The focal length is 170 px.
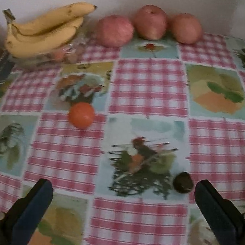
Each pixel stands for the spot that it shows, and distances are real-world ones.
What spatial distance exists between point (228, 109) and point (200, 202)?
20.3cm

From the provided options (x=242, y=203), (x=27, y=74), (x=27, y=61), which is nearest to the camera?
(x=242, y=203)

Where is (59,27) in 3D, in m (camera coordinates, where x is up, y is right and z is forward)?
(0.207, -0.135, 0.311)

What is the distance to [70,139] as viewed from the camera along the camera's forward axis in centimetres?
25.0

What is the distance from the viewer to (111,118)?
0.26 meters

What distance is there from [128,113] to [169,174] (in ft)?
0.36

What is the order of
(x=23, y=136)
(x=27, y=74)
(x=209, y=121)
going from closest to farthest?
(x=209, y=121)
(x=23, y=136)
(x=27, y=74)

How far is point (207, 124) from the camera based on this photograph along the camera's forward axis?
0.763 feet

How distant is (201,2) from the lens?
0.28 m

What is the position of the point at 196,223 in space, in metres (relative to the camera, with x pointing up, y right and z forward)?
(-0.124, 0.092, 0.172)

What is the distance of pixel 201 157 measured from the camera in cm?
21.1

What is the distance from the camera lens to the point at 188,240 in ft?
0.53

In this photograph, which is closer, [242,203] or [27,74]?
[242,203]

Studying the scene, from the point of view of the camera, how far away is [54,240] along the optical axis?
0.18 m

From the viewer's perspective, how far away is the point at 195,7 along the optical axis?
0.975 feet

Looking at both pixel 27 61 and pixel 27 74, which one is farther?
pixel 27 74

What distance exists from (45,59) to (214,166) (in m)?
0.38

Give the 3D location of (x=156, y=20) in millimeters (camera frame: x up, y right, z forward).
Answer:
(205, 68, 296)

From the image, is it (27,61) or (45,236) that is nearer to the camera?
(45,236)

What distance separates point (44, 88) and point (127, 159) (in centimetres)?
21.4

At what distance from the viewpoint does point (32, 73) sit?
34.2cm

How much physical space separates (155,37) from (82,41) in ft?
0.48

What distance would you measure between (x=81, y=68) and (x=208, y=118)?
247 millimetres
